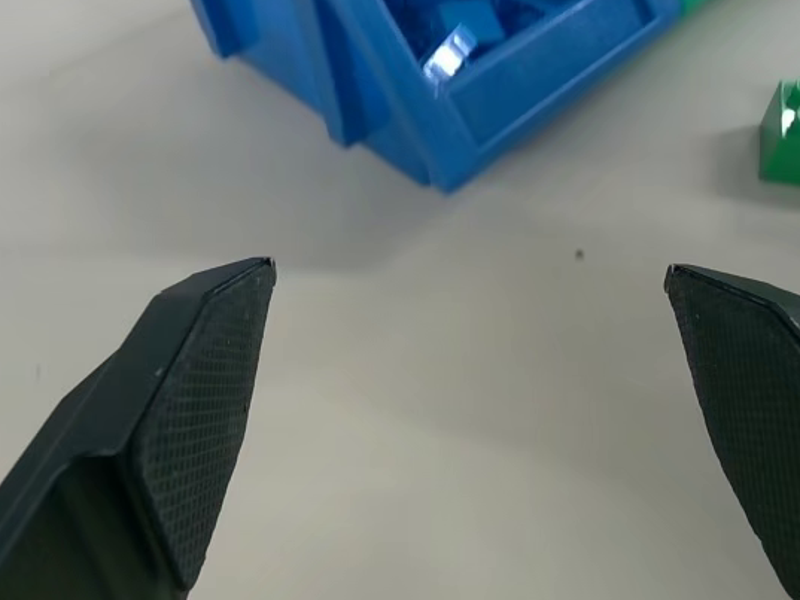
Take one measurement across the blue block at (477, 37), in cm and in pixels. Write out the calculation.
True span ~ 18.9 cm
Endpoints: (207, 37), (653, 37)
Apparent span = 653 - 207 = 446 px
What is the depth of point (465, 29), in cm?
21.7
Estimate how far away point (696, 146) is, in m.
0.216
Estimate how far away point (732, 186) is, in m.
0.202
